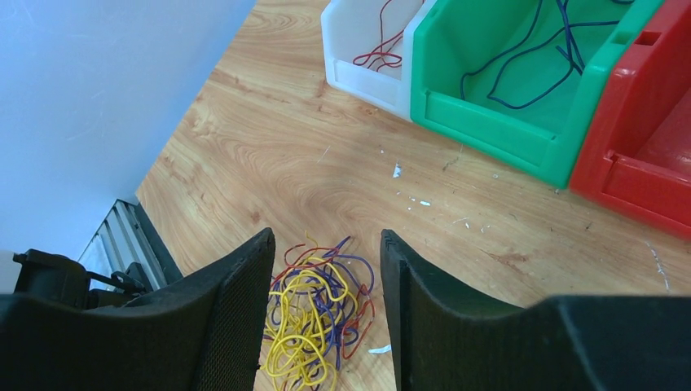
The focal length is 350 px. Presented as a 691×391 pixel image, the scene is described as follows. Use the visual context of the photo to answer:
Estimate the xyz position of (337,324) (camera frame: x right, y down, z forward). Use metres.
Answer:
(-0.003, 0.095, 0.253)

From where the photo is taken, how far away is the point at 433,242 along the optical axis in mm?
254

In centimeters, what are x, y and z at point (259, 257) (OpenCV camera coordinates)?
(-2.8, 2.1, 11.8)

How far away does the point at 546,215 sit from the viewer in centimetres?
21.7

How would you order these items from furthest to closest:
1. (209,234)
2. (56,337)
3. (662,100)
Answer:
(209,234) > (662,100) > (56,337)

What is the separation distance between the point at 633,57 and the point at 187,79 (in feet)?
2.174

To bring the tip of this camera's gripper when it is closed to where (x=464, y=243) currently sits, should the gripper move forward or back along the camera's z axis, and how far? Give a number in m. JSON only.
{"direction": "forward", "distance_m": 0.091}

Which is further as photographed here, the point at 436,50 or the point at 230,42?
the point at 230,42

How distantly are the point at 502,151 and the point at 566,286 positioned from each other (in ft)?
0.279

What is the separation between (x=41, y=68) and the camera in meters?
0.522

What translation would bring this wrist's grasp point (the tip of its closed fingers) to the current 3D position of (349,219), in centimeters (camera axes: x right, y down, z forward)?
(1.3, 0.4, 15.9)

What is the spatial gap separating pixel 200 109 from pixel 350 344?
0.491 m

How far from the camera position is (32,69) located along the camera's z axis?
0.516 meters

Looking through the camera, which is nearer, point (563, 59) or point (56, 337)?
point (56, 337)

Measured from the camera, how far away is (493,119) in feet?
0.696

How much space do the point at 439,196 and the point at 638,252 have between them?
0.395 feet

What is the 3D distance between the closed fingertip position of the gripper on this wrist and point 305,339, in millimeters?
113

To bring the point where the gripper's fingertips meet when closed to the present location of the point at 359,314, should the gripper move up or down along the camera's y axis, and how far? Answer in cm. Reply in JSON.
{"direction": "down", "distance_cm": 7.2}

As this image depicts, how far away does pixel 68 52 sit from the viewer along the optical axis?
1.749 ft

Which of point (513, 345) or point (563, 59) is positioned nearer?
point (513, 345)

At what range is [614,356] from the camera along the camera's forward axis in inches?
1.20

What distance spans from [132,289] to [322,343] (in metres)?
0.336

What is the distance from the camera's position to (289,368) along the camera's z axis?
279 millimetres

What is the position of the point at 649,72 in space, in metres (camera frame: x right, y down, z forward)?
(0.132, -0.052, 0.149)

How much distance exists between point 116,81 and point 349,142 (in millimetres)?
472

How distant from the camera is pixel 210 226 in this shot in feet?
1.431

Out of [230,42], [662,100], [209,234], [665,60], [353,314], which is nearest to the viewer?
[665,60]
